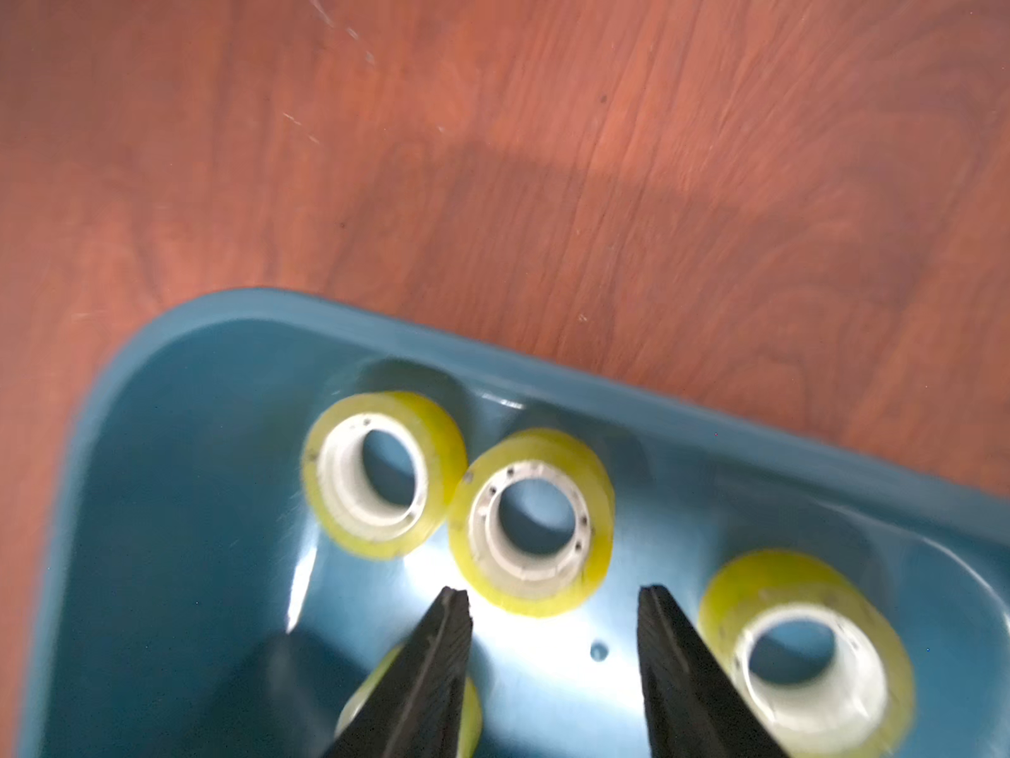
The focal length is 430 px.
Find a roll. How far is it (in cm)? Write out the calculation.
Location: (372, 527)
Edge pixels: (306, 442), (450, 499)
Apparent span = sqrt((450 - 306)^2 + (499 - 442)^2) = 155 px
Actual span ≈ 4.7 cm
Distance = focal length * actual span / apparent span = 430 * 4.7 / 155 = 13.0 cm
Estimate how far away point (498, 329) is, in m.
0.138
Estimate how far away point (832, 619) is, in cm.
10.6
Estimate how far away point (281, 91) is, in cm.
14.6
